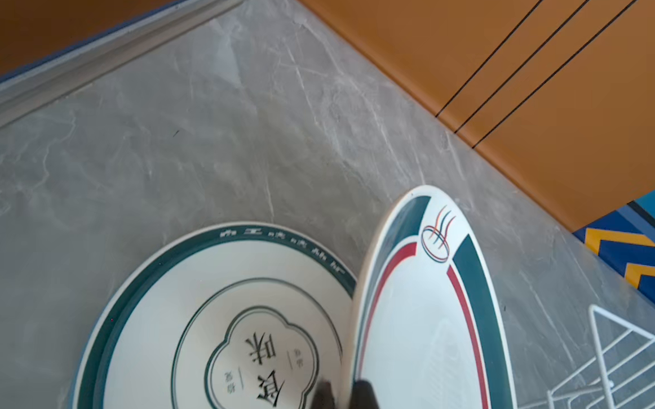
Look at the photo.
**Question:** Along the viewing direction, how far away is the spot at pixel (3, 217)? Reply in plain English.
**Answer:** Roughly 26.3 centimetres from the viewpoint.

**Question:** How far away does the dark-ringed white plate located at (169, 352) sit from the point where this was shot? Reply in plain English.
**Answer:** 24.7 centimetres, roughly.

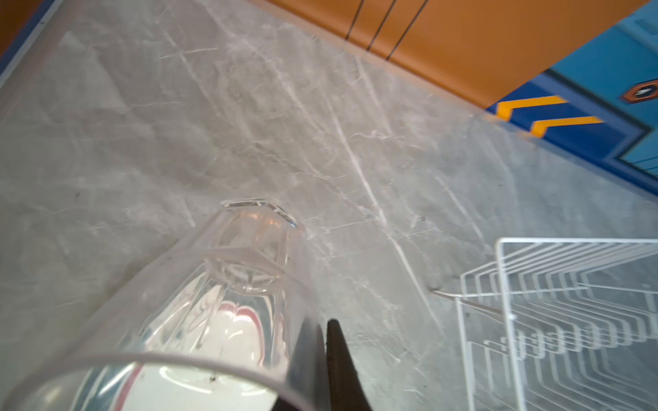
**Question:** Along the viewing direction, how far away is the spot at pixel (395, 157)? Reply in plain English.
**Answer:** Roughly 31.9 centimetres from the viewpoint.

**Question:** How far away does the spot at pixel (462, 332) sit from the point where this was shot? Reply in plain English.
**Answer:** 29.0 centimetres, roughly.

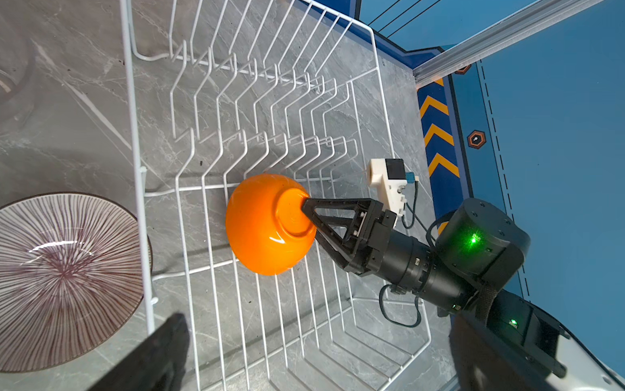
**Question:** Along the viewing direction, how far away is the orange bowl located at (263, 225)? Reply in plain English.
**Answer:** Roughly 29.0 centimetres from the viewpoint.

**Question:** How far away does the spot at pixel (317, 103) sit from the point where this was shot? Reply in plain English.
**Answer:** 47.2 centimetres, roughly.

